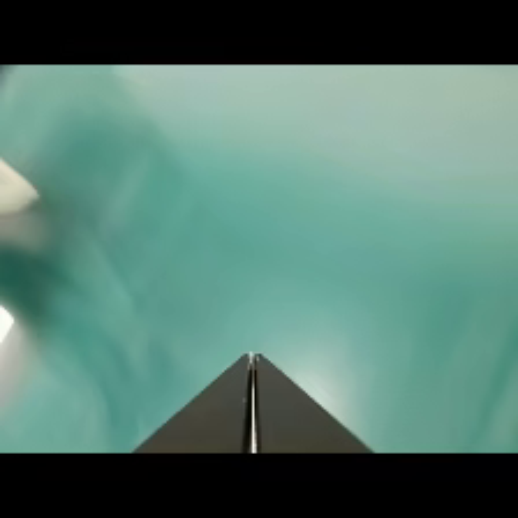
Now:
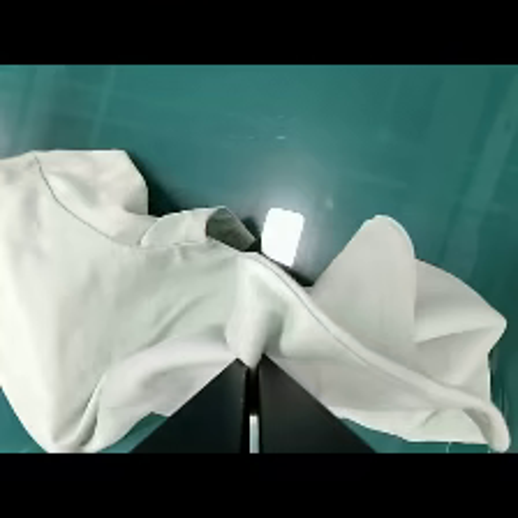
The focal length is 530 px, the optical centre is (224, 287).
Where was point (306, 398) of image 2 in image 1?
on the gripper
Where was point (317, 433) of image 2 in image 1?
on the gripper
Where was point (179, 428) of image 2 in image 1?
on the gripper
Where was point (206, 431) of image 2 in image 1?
on the gripper
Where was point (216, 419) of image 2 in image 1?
on the gripper
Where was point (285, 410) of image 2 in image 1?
on the gripper
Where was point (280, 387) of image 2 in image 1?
on the gripper
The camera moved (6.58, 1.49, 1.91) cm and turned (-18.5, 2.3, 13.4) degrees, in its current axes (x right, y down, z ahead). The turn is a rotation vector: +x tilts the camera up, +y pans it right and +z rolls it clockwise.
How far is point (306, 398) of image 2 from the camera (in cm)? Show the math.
In image 1: it moves with the camera, so can't triangulate
Estimated depth ~ 13.0 cm
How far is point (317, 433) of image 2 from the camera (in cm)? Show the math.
In image 1: it moves with the camera, so can't triangulate
Estimated depth ~ 11.1 cm
